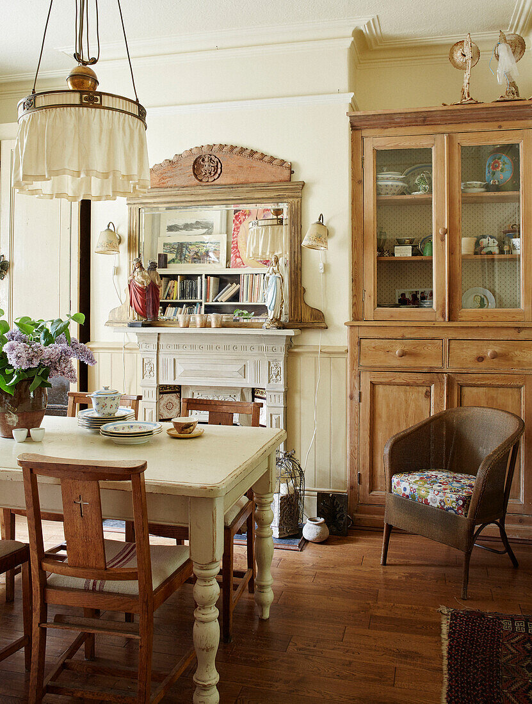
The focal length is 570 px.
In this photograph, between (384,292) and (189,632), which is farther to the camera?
(384,292)

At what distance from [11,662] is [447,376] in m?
2.56

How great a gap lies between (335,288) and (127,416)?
1.66 meters

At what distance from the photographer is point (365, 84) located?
387 cm

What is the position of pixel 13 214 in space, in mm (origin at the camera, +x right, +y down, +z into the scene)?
(-1842, -1005, 4176)

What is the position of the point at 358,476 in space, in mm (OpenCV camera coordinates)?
(564, 757, 3486)

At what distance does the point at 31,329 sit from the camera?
2342 millimetres

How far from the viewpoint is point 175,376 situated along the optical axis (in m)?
3.79

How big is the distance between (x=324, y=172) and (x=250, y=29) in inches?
39.4

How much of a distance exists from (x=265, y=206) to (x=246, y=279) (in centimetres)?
49

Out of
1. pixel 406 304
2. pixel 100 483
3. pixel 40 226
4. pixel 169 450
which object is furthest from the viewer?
pixel 40 226

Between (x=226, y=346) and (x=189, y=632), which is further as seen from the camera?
(x=226, y=346)

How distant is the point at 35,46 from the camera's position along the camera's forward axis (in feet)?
12.4

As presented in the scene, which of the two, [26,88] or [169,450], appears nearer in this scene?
[169,450]

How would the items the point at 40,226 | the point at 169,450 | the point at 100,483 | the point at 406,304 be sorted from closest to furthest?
the point at 100,483 < the point at 169,450 < the point at 406,304 < the point at 40,226

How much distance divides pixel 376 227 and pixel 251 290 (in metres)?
0.88

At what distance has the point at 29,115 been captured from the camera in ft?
6.13

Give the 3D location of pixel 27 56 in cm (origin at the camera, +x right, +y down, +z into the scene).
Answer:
(-163, -202, 393)

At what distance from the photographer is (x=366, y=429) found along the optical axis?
3.47 meters

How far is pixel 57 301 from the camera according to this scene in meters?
4.08

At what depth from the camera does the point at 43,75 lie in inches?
168

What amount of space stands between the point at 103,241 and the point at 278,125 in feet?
4.54

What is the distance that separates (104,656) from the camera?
2.16 m
